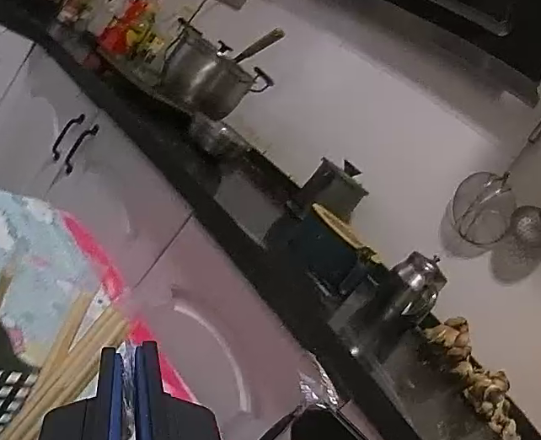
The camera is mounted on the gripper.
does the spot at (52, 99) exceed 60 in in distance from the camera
no
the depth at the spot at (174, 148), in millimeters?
928 mm
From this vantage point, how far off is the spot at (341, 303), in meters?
0.812 m
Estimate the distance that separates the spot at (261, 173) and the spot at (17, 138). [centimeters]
66.7 cm
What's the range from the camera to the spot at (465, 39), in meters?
1.153 m
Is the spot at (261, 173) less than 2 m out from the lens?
yes
